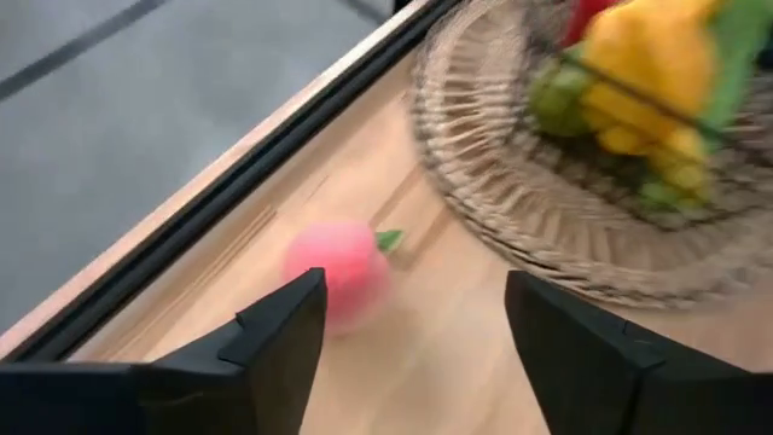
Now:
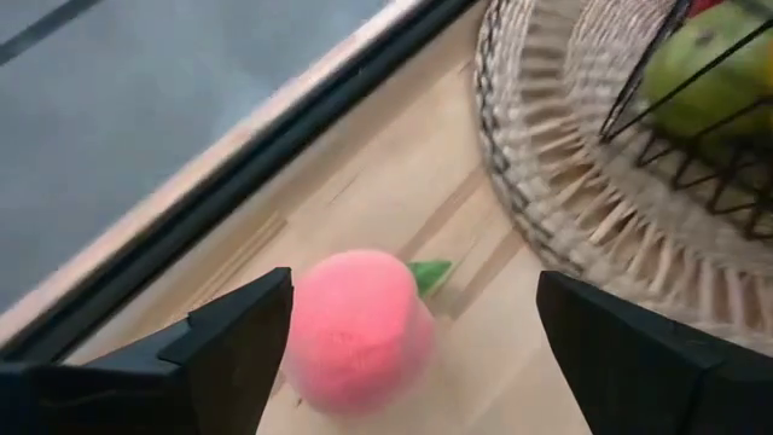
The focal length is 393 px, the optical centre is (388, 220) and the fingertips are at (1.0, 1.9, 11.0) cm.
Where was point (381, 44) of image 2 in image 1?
[340, 82]
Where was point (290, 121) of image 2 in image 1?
[278, 137]
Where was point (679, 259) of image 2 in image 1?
[564, 221]
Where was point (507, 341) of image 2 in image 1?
[447, 285]
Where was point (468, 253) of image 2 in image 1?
[414, 224]
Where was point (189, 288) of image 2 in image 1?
[202, 264]
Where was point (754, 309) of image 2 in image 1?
[615, 252]
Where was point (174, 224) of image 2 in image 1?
[185, 220]
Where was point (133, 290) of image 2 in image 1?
[155, 272]
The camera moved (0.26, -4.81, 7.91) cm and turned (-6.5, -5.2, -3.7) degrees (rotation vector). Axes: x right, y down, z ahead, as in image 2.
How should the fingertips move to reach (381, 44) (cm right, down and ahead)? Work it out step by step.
In image 1: (340, 82)
Lens distortion: small
Without the rotation = (340, 82) rotated by (6.5, 5.2, 3.7) degrees = (385, 29)
Disparity in y = 29 - 44 = -15 px
Pixels from centre = 29 - 220 = -191 px
Depth = (focal length * move down - pixels from centre * move ahead) / disparity = (393 * (-4.81) - (-191) * 7.91) / (-15) = (-1890.33 - (-1510.81)) / (-15) = -379.52 / (-15) = 25.3 cm
Right of the camera: about -0.5 cm
Down from the camera: about -11.5 cm
From the fingertips = (right, down, depth) - fingertips = (-0.5, -11.5, 25.3) - (1.0, 1.9, 11.0) = (-1.5, -13.4, 14.3) cm
Between the fingers? no
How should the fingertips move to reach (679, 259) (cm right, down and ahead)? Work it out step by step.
In image 1: (564, 221)
Lens distortion: small
Without the rotation = (564, 221) rotated by (6.5, 5.2, 3.7) degrees = (611, 188)
Disparity in y = 188 - 259 = -71 px
Pixels from centre = 188 - 220 = -32 px
Depth = (focal length * move down - pixels from centre * move ahead) / disparity = (393 * (-4.81) - (-32) * 7.91) / (-71) = (-1890.33 - (-253.12)) / (-71) = -1637.21 / (-71) = 23.1 cm
Right of the camera: about 17.3 cm
Down from the camera: about 2.3 cm
From the fingertips = (right, down, depth) - fingertips = (17.3, 2.3, 23.1) - (1.0, 1.9, 11.0) = (16.3, 0.4, 12.1) cm
Between the fingers? no
